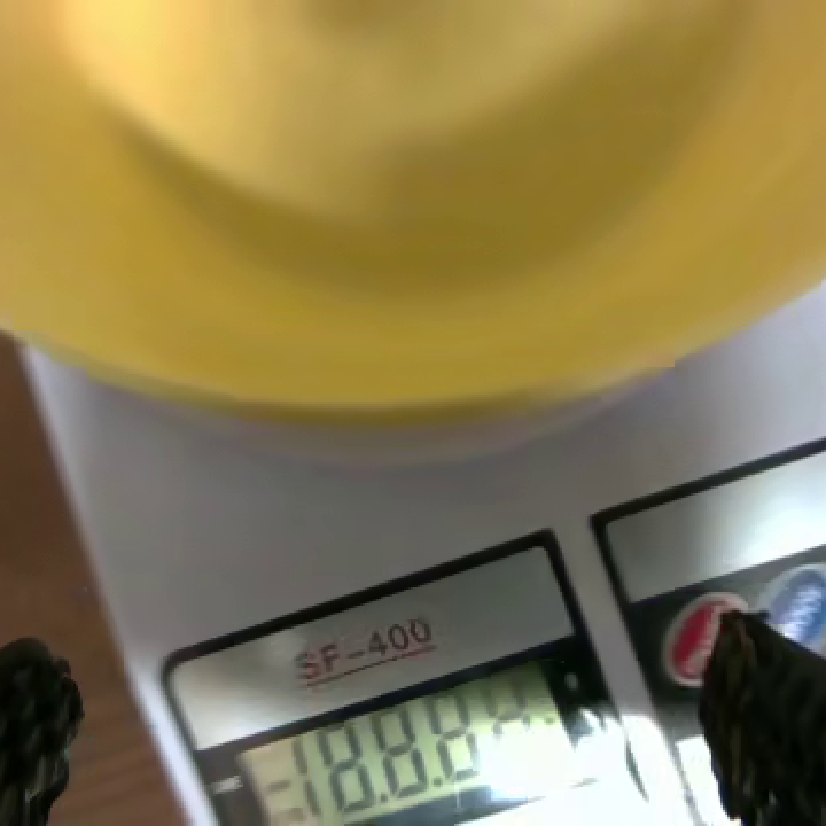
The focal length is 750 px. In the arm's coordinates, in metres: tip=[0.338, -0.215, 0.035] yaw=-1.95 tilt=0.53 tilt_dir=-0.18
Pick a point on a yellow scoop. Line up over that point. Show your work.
Yellow scoop: at (317, 207)
Going straight down, the gripper lands at: (398, 640)
Error right in the picture ≈ -0.009 m
Error up in the picture ≈ 0.061 m
Picture right, in the arm's axes = (cos(yaw), sin(yaw)) = (cos(-1.95), sin(-1.95)) = (-0.370, -0.929)
Picture up, in the arm's axes = (-sin(yaw), cos(yaw)) = (0.929, -0.370)
Move = error right × picture right + error up × picture up = -0.009 × (-0.370, -0.929) + 0.061 × (0.929, -0.370) = (0.060, -0.014) m
Target = tip + move = (0.338, -0.215) + (0.060, -0.014) = (0.398, -0.229) m
Distance to move = √(0.060² + (-0.014)²) = 0.062 m
Lined up before moving (within 0.02 m)? 0.062 ≥ 0.02, so no
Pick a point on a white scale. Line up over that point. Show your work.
White scale: at (414, 611)
Going straight down, the gripper lands at: (398, 640)
Error right in the picture ≈ 0.003 m
Error up in the picture ≈ 0.004 m
Picture right, in the arm's axes = (cos(yaw), sin(yaw)) = (cos(-1.95), sin(-1.95)) = (-0.370, -0.929)
Picture up, in the arm's axes = (-sin(yaw), cos(yaw)) = (0.929, -0.370)
Move = error right × picture right + error up × picture up = 0.003 × (-0.370, -0.929) + 0.004 × (0.929, -0.370) = (0.003, -0.004) m
Target = tip + move = (0.338, -0.215) + (0.003, -0.004) = (0.341, -0.219) m
Distance to move = √(0.003² + (-0.004)²) = 0.005 m
Lined up before moving (within 0.02 m)? 0.005 < 0.02, so yes
